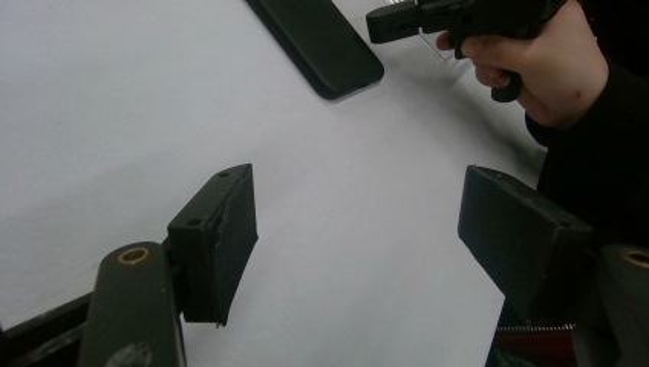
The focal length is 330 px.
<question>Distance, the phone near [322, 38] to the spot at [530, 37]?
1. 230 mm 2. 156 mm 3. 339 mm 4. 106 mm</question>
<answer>2.</answer>
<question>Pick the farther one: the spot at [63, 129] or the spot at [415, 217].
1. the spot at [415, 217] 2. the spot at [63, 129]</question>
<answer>1.</answer>
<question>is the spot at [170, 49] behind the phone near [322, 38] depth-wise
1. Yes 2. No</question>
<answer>2.</answer>
